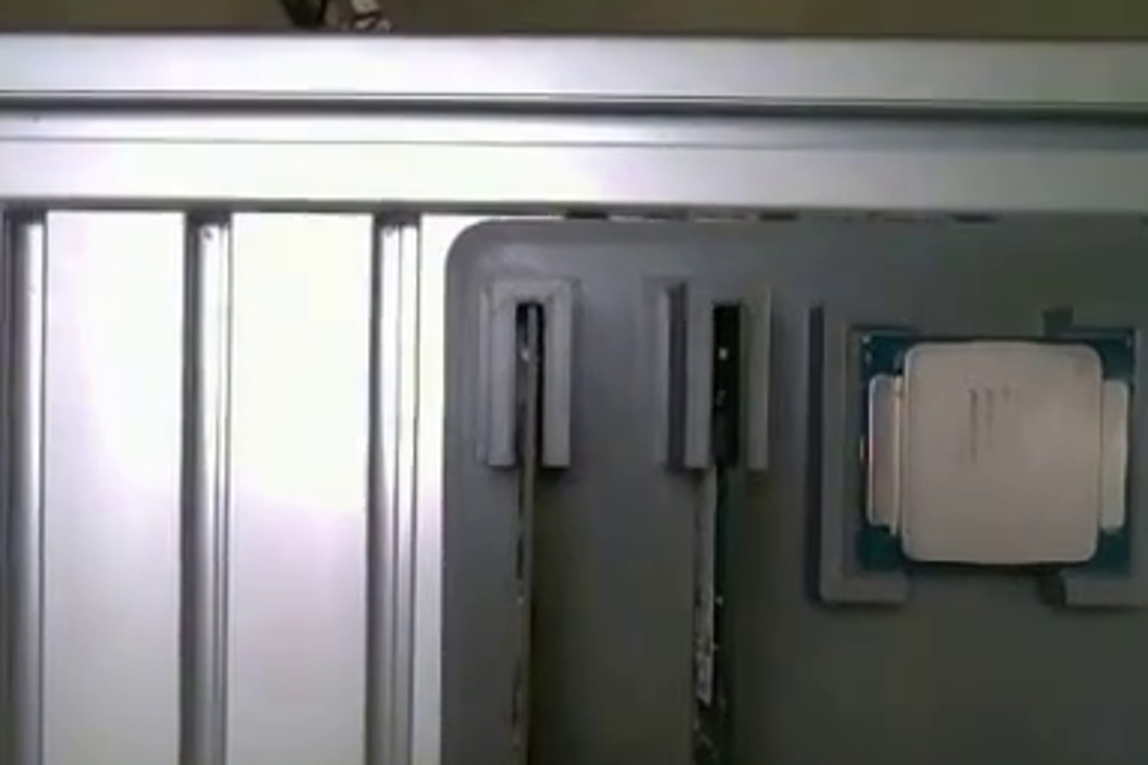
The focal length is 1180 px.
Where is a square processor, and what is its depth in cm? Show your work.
Location: (996, 448)
Edges: (864, 450), (1128, 450)
Apparent size = 1128 − 864 = 264 px
True size ≈ 5.0 cm
Depth = focal length × true size / apparent size = 1180 × 5.0 / 264 = 22.3 cm
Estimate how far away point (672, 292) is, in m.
0.234
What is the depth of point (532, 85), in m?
0.243
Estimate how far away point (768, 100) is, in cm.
24.2
